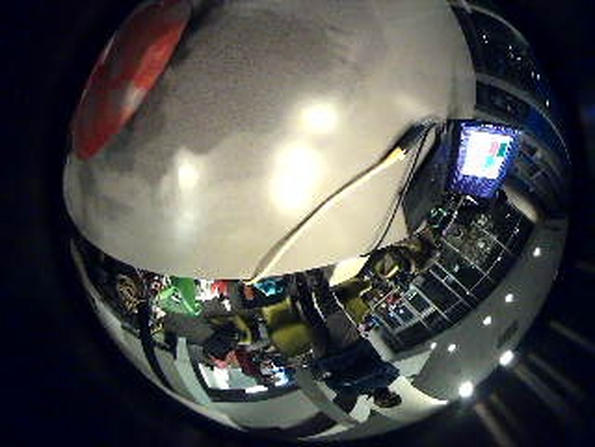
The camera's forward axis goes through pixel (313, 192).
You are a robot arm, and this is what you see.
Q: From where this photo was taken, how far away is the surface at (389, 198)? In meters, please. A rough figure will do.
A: It's roughly 0.23 m from the lens.
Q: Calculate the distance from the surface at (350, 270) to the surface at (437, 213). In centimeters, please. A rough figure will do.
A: It's about 113 cm.
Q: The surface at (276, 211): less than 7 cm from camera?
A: No
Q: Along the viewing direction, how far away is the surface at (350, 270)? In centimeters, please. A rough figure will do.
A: The depth is 129 cm.
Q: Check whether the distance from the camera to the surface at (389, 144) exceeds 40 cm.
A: No
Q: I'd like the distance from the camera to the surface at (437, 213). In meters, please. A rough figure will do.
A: Roughly 0.47 m from the viewpoint.
